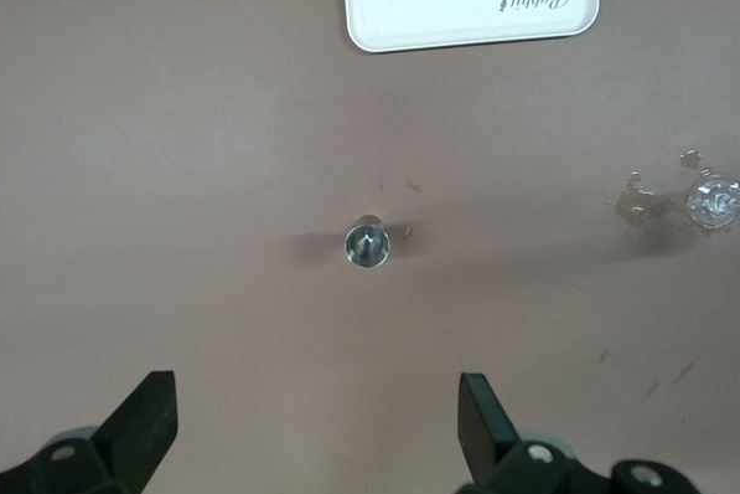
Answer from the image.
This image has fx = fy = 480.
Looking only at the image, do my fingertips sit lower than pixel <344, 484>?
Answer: No.
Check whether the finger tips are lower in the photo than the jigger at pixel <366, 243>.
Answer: Yes.
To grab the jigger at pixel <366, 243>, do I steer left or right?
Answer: Right.
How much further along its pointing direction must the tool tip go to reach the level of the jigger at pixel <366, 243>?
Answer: 35.8 centimeters.
